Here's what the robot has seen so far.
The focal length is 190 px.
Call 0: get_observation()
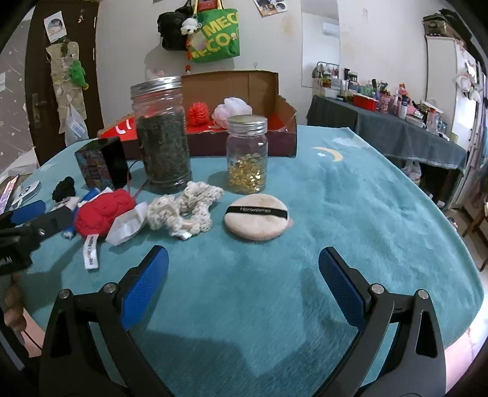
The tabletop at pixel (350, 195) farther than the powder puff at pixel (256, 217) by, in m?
Around 0.041 m.

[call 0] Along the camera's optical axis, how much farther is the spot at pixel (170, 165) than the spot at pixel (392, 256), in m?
Around 0.072 m.

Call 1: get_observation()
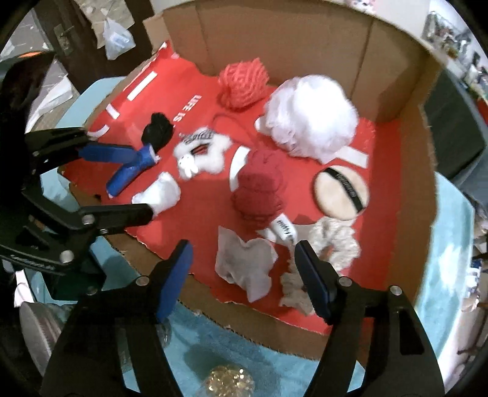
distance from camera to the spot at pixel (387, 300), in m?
Around 0.055 m.

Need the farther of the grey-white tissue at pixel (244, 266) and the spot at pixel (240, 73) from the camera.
The spot at pixel (240, 73).

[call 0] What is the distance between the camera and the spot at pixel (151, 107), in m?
Around 0.151 m.

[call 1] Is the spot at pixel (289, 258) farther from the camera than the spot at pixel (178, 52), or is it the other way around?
The spot at pixel (178, 52).

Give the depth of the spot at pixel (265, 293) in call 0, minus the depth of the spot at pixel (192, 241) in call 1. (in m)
-0.050 m.

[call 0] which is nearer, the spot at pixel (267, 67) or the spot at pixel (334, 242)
The spot at pixel (334, 242).

